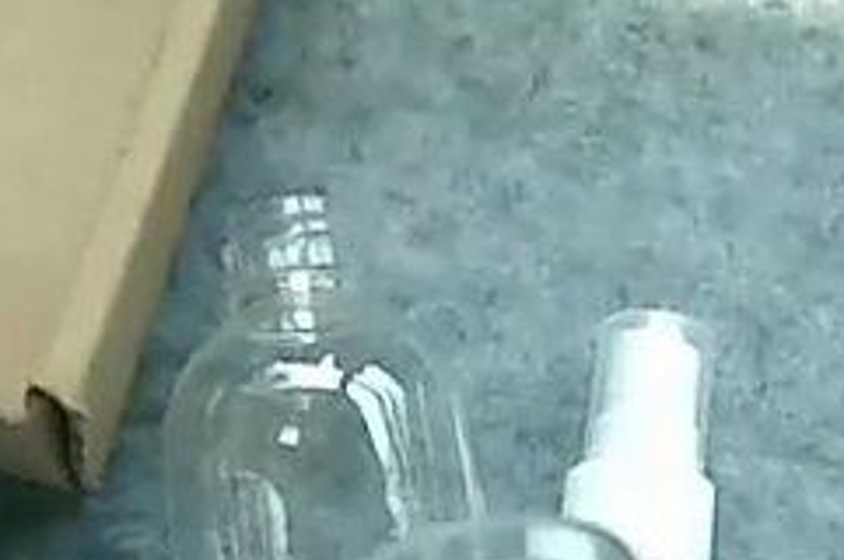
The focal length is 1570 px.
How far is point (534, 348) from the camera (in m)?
0.245
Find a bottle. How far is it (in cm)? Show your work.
Location: (313, 432)
Opposite edges: (168, 483), (467, 446)
Size in pixels = sqrt((467 - 168)^2 + (483 - 446)^2) = 301 px
Actual size: about 4.3 cm
Depth = focal length * actual size / size in pixels = 1570 * 4.3 / 301 = 22.4 cm
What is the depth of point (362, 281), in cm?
24.2
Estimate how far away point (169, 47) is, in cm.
19.9
